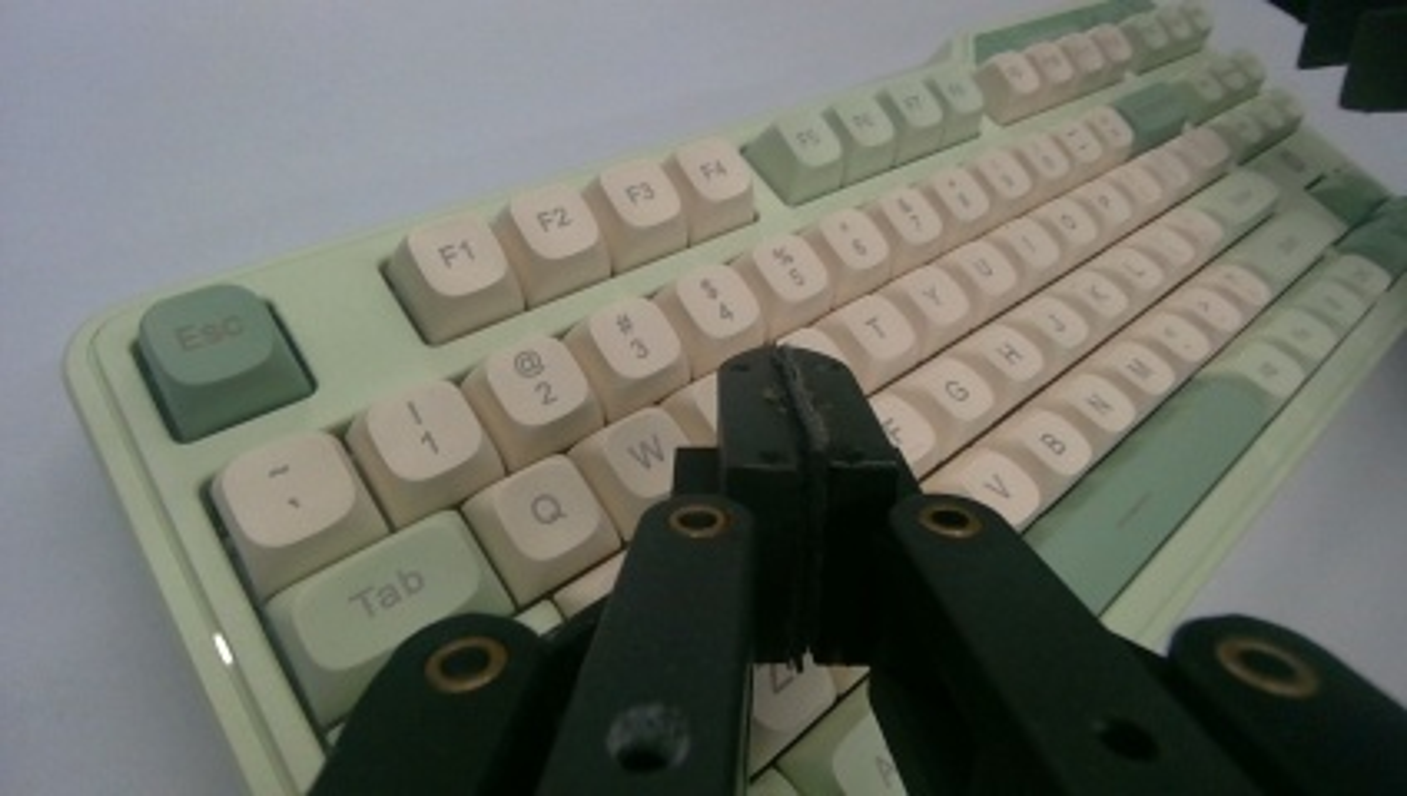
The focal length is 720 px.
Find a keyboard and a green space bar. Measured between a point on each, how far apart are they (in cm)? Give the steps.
Keyboard: pixel (1053, 223), depth ≈ 17.8 cm
Green space bar: pixel (1096, 538), depth ≈ 13.1 cm
Offset across the image ≈ 7.1 cm
Depth offset = 17.8 - 13.1 = 4.7 cm
Distance = √(offset across the image² + depth offset²) = √(7.1² + 4.7²) = 8.5 cm
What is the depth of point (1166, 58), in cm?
25.0
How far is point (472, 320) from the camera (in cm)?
12.2
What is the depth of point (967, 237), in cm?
17.0
